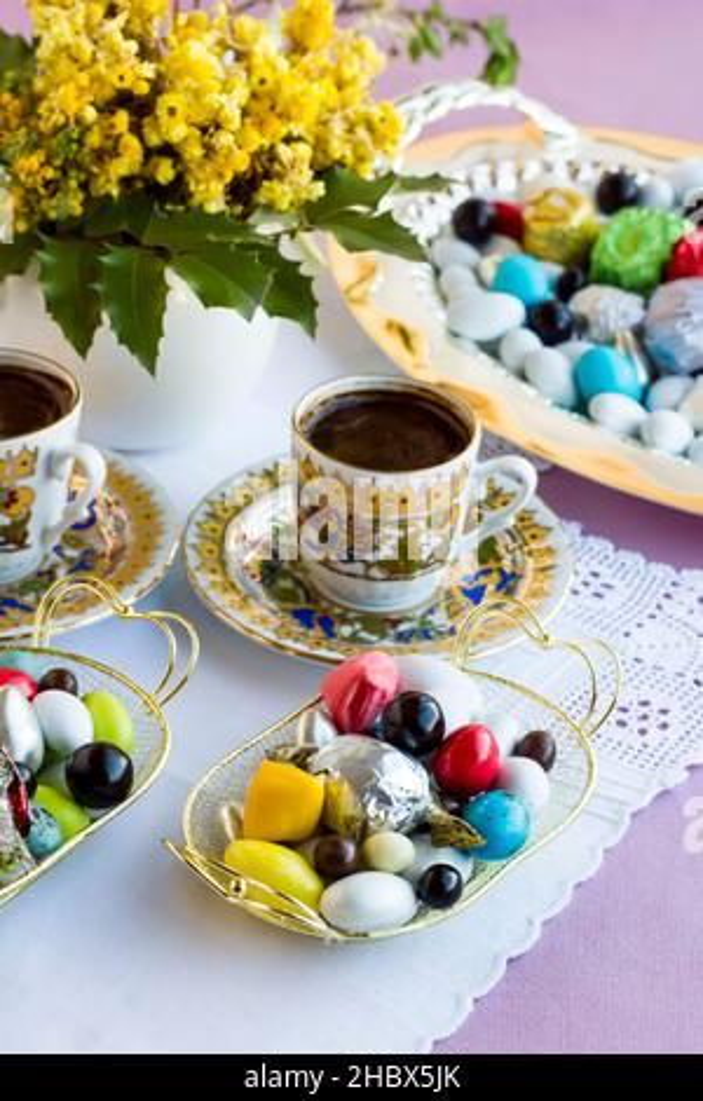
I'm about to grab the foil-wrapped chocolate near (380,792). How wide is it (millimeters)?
25 mm
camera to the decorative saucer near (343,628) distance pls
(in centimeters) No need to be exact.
74 cm
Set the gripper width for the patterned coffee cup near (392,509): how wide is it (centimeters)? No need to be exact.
7 cm
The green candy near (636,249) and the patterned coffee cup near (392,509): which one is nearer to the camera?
The patterned coffee cup
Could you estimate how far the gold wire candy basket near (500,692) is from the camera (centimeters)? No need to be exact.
70 cm
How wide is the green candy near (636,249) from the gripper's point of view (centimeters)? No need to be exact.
4 cm
